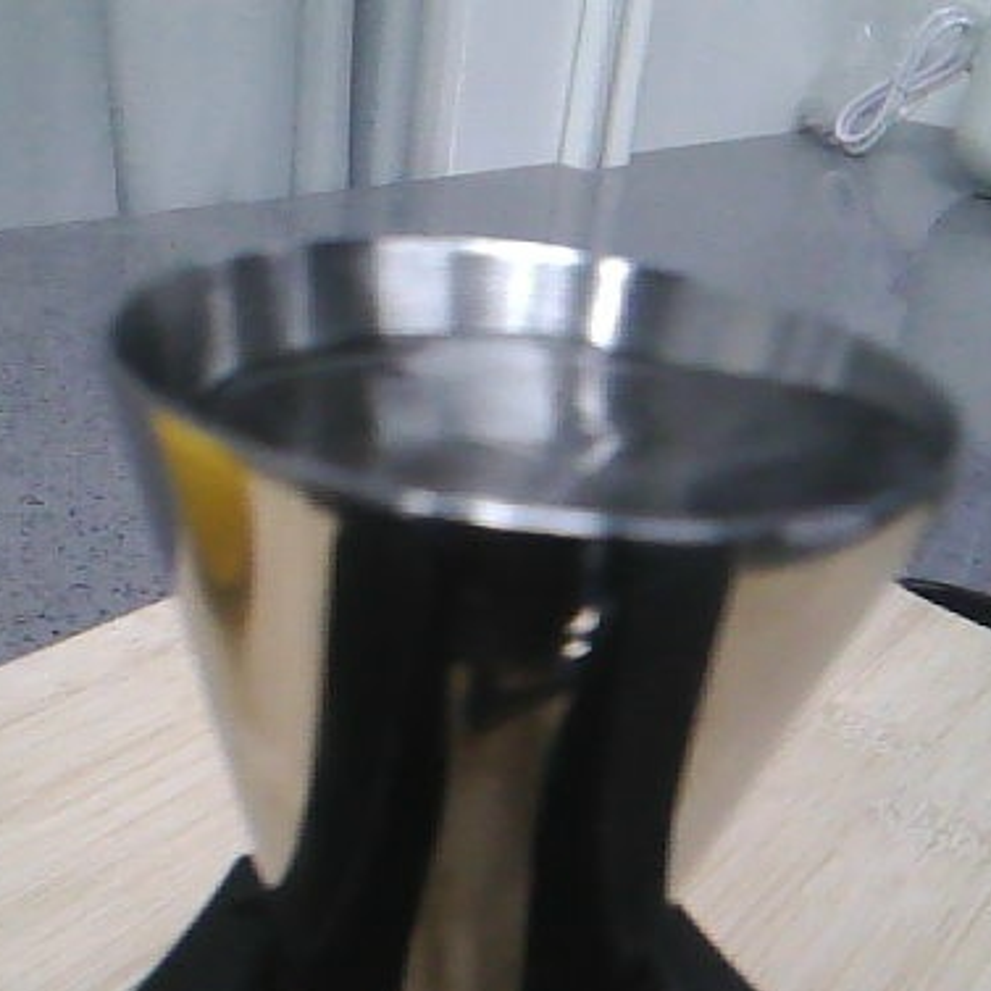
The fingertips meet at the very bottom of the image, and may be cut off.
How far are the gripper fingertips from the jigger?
Looks like 2.8 inches.

